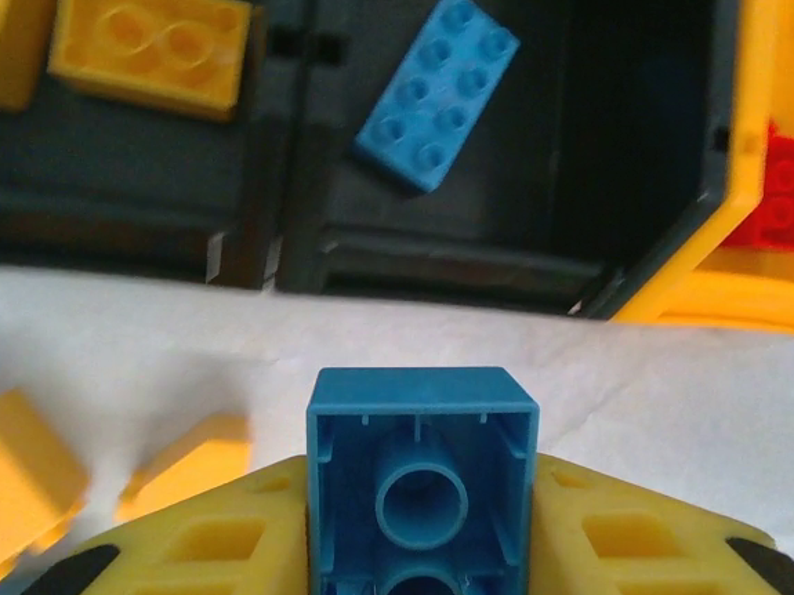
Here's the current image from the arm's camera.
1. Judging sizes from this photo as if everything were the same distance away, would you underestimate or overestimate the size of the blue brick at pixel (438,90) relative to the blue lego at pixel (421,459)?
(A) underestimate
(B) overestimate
(A)
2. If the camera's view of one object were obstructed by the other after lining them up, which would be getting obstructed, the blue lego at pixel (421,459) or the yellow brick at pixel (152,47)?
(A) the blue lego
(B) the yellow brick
(B)
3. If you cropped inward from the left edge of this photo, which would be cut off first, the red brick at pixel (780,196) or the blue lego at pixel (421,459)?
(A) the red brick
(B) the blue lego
(B)
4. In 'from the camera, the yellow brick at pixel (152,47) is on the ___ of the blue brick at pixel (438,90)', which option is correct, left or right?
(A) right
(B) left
(B)
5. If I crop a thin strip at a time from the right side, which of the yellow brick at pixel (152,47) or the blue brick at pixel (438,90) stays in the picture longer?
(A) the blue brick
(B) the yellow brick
(B)
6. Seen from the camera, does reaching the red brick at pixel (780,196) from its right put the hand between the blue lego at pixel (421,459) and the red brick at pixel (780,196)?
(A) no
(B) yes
(A)
